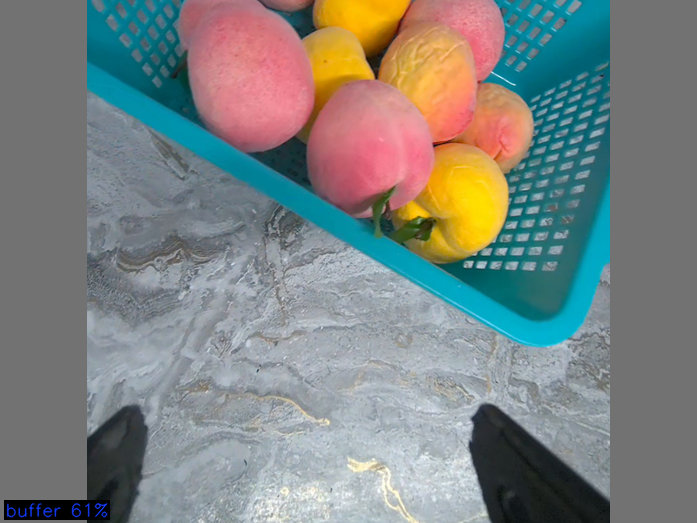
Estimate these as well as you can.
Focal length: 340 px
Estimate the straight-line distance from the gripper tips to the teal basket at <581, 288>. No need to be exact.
175 mm from the fingertips.
